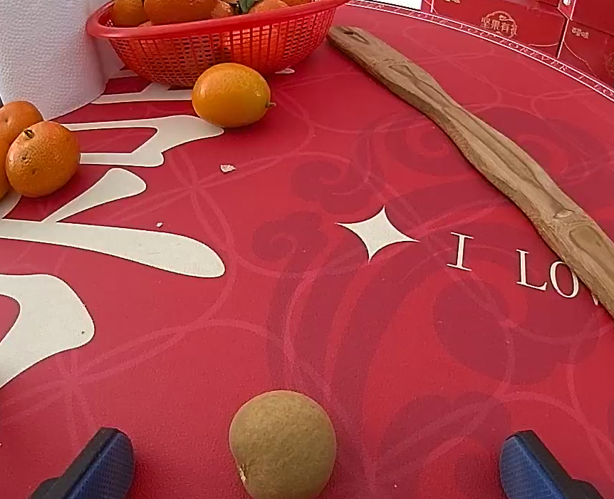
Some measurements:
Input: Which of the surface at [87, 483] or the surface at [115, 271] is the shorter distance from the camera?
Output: the surface at [87, 483]
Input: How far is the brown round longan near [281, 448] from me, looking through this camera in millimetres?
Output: roughly 88 mm
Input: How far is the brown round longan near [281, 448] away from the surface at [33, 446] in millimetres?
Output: roughly 82 mm
